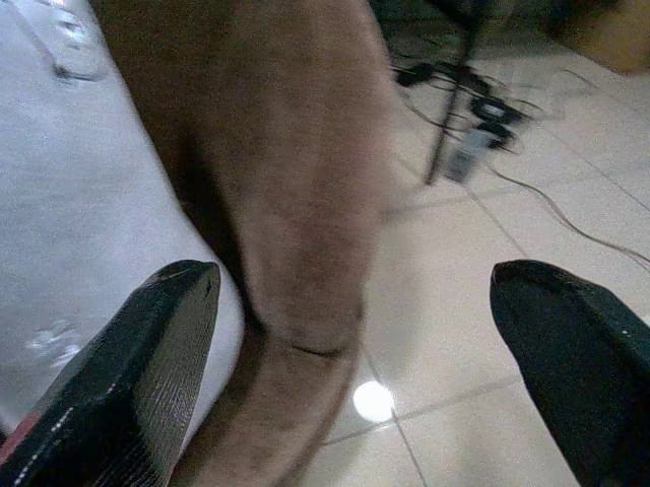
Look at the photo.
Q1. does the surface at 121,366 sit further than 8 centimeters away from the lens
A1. no

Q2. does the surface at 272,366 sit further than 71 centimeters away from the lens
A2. no

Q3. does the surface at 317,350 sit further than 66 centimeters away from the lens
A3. no

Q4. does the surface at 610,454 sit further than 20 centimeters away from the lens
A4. no

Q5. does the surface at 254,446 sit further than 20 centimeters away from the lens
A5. yes

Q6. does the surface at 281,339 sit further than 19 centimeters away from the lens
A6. yes

